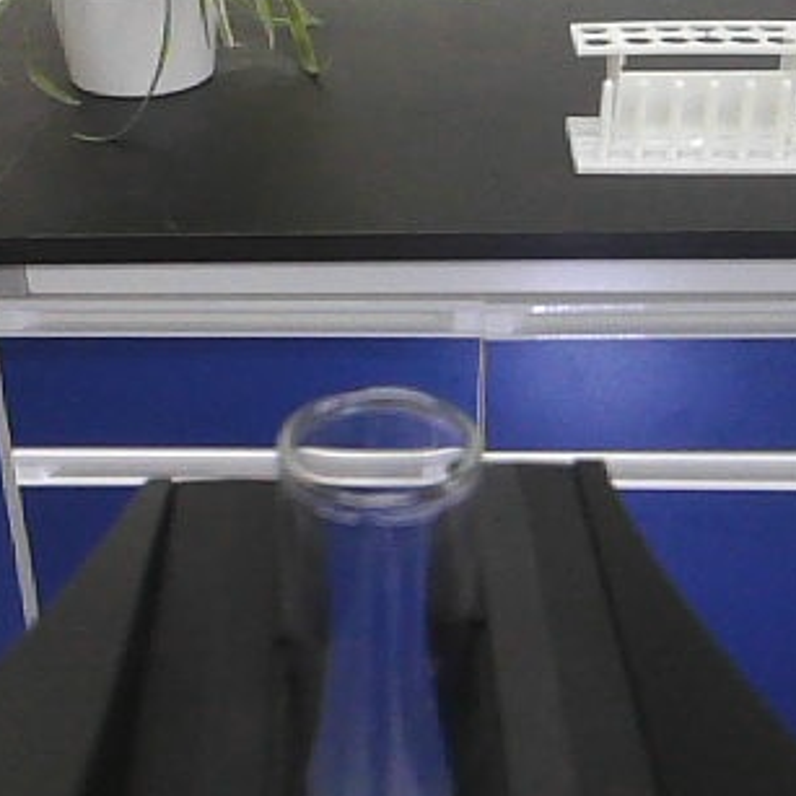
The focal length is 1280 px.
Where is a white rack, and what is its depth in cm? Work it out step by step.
Pixel: (665, 117)
Endpoints: (714, 22), (714, 172)
Size in pixels = 172 - 22 = 150 px
Actual size ≈ 12.0 cm
Depth = focal length * actual size / size in pixels = 1280 * 12.0 / 150 = 102.4 cm
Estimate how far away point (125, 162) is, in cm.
105.3
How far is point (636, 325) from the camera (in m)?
0.983
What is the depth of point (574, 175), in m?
1.008
